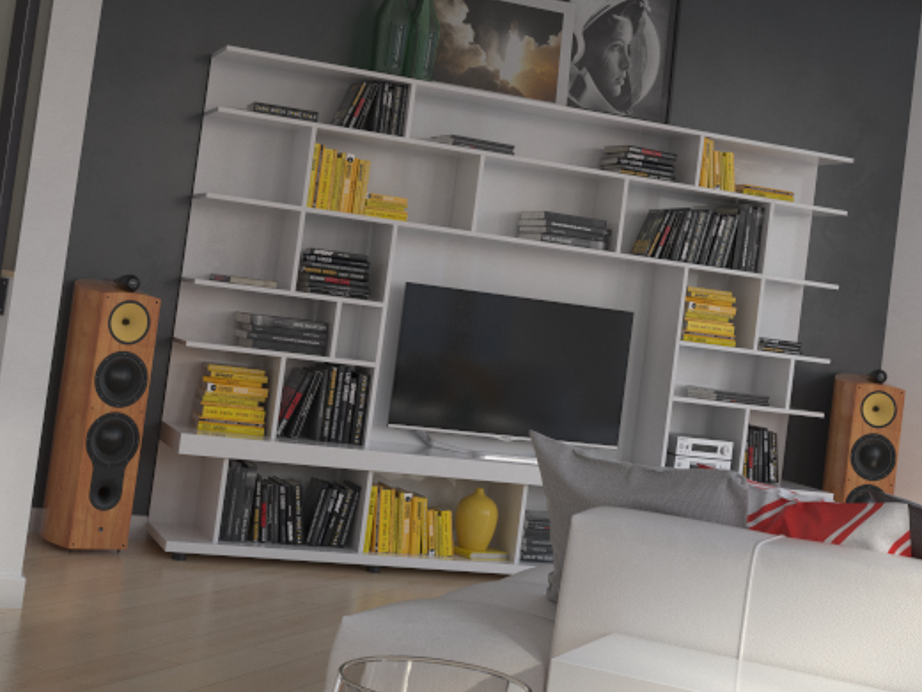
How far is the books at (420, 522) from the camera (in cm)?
667.1
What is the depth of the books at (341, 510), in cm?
656.6
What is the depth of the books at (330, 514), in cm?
654.5
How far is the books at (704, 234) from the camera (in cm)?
724.7
